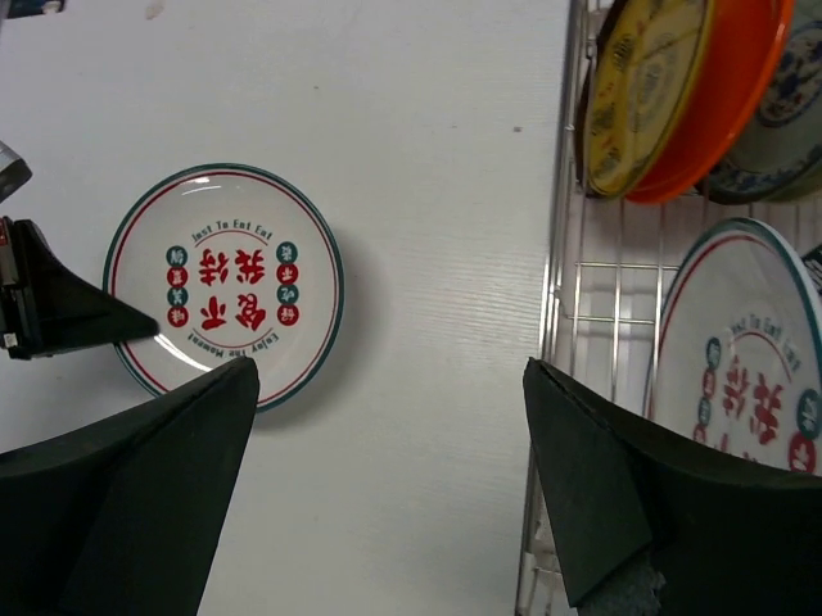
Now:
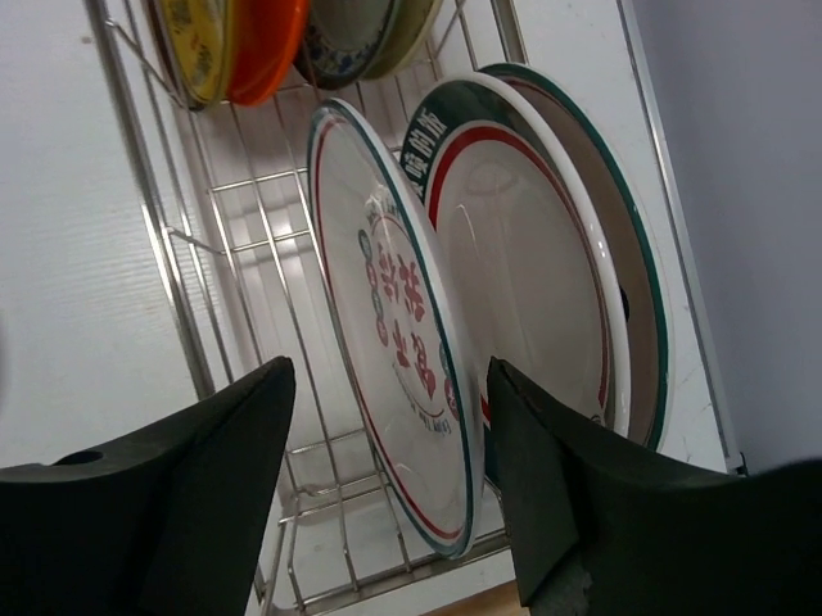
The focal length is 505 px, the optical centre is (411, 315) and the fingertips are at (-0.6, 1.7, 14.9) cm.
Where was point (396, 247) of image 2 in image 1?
[760, 365]
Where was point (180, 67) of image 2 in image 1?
[588, 161]
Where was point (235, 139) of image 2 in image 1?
[612, 227]
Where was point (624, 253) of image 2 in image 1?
out of view
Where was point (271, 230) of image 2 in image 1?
[618, 311]
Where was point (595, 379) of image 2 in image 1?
out of view
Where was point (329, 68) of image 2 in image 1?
[726, 184]
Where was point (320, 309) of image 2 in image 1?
[633, 396]
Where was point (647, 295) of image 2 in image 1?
out of view
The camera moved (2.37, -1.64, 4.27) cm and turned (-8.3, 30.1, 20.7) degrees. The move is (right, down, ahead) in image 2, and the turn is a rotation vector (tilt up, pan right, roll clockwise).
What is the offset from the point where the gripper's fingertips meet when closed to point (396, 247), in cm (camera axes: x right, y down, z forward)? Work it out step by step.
In image 1: (760, 365)
Lens distortion: too large to triangulate
Estimated depth: about 21.3 cm
Right of the camera = (x - centre x) * depth / focal length = (396 - 411) * 21.3 / 505 = -0.6 cm
Down from the camera = (y - centre y) * depth / focal length = (247 - 315) * 21.3 / 505 = -2.9 cm
Offset = (right, down, depth) - fingertips = (-0.6, -2.9, 21.3) - (-0.6, 1.7, 14.9) = (0.0, -4.6, 6.4) cm
Would the fingertips close on that exact spot? no
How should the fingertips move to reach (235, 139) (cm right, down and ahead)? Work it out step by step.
In image 1: (612, 227)
Lens distortion: small
Without the rotation = (612, 227) rotated by (8.3, -30.1, -20.7) degrees = (287, 137)
Disparity in x = 287 - 235 = 52 px
Pixels from centre = 287 - 411 = -124 px
Depth = (focal length * move right - pixels from centre * move ahead) / disparity = (505 * 2.37 - (-124) * 4.27) / 52 = (1196.85 - (-529.48)) / 52 = 1726.33 / 52 = 33.2 cm
Right of the camera: about -11.7 cm
Down from the camera: about -11.8 cm
Offset = (right, down, depth) - fingertips = (-11.7, -11.8, 33.2) - (-0.6, 1.7, 14.9) = (-11.1, -13.5, 18.3) cm
Would the fingertips close on that exact spot? no
